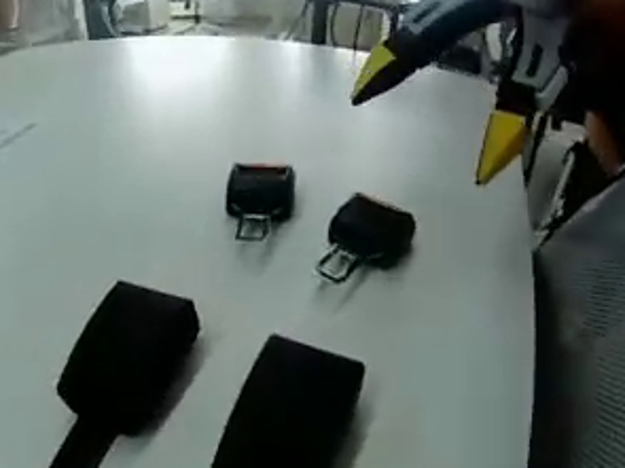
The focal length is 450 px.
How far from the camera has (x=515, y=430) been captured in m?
0.206

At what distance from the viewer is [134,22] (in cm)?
353.5

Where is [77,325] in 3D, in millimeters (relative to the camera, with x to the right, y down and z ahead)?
(-133, 49, 227)

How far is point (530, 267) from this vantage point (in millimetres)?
314

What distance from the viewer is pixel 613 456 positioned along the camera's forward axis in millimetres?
159

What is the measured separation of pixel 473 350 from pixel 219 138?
29.7cm

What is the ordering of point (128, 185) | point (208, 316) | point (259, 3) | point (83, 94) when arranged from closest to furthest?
point (208, 316), point (128, 185), point (83, 94), point (259, 3)

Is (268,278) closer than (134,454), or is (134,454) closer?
(134,454)

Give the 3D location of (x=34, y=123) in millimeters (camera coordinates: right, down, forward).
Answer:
(-319, -148, 453)

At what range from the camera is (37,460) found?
160 mm

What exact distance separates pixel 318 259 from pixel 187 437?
0.144 metres

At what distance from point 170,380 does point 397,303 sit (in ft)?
0.459

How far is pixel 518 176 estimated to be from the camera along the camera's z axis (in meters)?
0.436

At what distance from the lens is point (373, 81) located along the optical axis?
0.271m

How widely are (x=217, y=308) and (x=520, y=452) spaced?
0.186 meters

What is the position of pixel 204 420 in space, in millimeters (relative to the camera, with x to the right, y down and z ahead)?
(-50, 87, 193)

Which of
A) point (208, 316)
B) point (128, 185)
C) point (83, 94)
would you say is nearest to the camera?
point (208, 316)

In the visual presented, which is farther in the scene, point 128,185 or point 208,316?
point 128,185

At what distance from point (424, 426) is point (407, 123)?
1.224ft

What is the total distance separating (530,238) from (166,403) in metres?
0.306

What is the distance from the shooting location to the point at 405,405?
0.697 ft

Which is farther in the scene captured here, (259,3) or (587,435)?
(259,3)

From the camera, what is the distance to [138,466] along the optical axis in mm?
169
